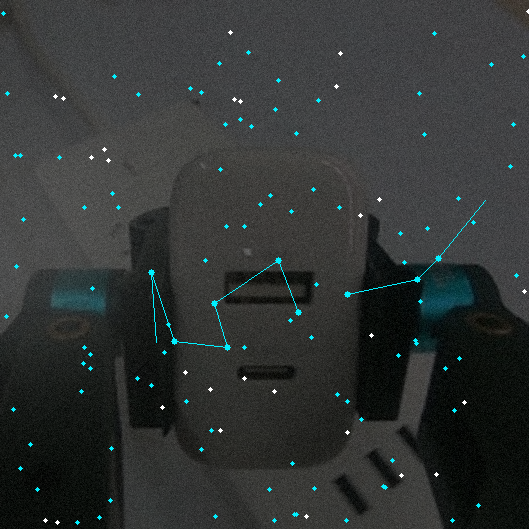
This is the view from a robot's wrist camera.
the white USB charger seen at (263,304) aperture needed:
30 mm.
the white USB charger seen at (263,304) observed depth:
82 mm.
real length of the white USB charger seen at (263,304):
56 mm.
